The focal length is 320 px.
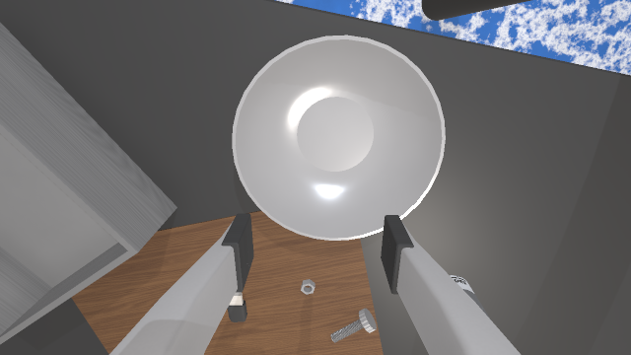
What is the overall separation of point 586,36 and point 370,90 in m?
0.914

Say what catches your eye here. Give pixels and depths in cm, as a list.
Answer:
- bolt [355,325]: 41.0 cm
- bowl [338,137]: 32.8 cm
- nut [306,289]: 40.6 cm
- plug [238,309]: 40.8 cm

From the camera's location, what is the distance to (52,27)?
0.971 feet

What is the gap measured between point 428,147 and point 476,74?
0.091 metres

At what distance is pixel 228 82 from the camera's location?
313 millimetres

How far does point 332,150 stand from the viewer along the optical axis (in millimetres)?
333

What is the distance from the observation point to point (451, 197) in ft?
1.179

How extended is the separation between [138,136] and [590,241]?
53.4 centimetres

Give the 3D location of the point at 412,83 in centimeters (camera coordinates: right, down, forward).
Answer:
(8.3, -8.1, 27.0)

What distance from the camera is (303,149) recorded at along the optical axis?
333mm

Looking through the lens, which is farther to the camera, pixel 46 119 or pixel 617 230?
pixel 617 230

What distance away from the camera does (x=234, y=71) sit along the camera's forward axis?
1.015 feet

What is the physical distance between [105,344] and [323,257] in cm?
34.9

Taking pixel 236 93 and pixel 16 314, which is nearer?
pixel 236 93

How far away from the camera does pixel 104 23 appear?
29.4cm

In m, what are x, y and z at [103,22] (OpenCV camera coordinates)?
(-0.198, -0.145, 0.294)

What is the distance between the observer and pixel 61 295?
0.312 metres
